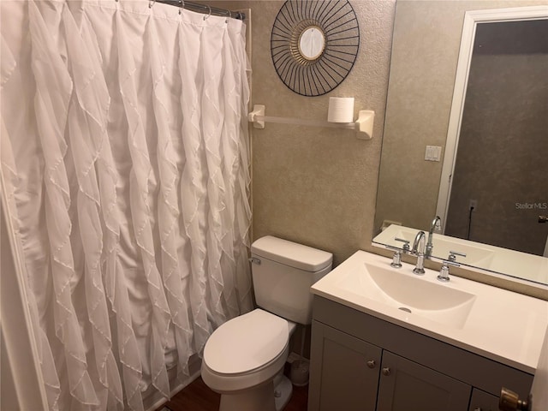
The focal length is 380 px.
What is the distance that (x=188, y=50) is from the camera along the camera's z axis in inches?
65.8

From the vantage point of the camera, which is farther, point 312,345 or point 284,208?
point 284,208

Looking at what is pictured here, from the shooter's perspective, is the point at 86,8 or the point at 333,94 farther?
the point at 333,94

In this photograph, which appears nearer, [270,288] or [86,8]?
[86,8]

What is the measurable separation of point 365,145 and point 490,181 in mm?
542

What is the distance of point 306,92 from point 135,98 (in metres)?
0.81

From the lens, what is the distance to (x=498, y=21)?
140 centimetres

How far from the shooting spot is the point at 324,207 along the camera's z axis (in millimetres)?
1971

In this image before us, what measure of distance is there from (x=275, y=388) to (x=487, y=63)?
188 centimetres

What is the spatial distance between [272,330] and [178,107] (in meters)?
1.16

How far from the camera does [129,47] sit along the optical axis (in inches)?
57.2

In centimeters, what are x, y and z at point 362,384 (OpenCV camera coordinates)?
(36, 73, 154)

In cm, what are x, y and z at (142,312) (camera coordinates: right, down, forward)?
(-61, 50, 176)

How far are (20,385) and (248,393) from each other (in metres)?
1.27

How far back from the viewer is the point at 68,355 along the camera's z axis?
1474 millimetres

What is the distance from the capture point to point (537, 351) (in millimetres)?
1193

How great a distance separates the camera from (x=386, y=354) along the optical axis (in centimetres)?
142

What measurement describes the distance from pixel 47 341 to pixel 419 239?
1.56 m

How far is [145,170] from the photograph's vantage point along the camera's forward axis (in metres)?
1.59

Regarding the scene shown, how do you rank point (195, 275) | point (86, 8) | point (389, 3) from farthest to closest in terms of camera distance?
point (195, 275) → point (389, 3) → point (86, 8)

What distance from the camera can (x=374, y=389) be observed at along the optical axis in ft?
4.92

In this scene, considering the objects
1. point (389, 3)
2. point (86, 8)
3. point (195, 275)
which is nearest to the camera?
point (86, 8)

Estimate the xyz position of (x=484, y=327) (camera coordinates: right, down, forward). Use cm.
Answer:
(74, 43, 132)
